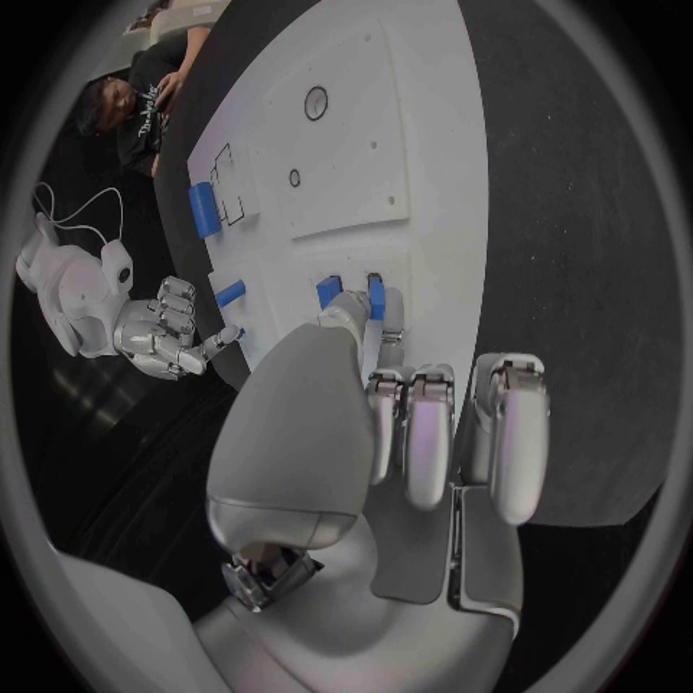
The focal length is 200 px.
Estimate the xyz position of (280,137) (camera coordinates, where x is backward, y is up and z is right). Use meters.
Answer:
(-0.122, 0.142, -0.057)

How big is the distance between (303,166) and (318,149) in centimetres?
1.7

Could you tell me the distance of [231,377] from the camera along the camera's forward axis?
519mm

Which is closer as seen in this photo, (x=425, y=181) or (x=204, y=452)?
(x=425, y=181)

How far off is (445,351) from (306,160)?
0.16 meters

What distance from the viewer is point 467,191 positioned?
0.09m

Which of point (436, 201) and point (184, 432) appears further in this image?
point (184, 432)

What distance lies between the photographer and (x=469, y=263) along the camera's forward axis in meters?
0.11

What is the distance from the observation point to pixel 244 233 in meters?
0.20

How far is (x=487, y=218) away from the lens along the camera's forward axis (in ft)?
0.29

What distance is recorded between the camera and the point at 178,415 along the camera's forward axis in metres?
0.87

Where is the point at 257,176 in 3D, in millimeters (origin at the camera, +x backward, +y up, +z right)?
(-158, 140, -92)

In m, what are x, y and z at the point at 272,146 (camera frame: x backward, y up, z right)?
(-0.129, 0.142, -0.067)

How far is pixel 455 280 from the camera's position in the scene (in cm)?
11.7

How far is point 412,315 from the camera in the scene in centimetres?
14.6

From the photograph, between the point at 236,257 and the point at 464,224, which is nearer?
the point at 464,224

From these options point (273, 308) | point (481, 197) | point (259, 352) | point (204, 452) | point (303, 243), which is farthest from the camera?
point (204, 452)

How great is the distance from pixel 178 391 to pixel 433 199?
1429 mm

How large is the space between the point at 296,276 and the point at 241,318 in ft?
0.46

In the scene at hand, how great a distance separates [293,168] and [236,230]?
129mm

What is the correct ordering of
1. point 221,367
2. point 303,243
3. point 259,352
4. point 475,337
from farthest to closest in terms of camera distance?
point 221,367 > point 259,352 > point 303,243 > point 475,337

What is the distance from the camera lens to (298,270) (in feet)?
0.58
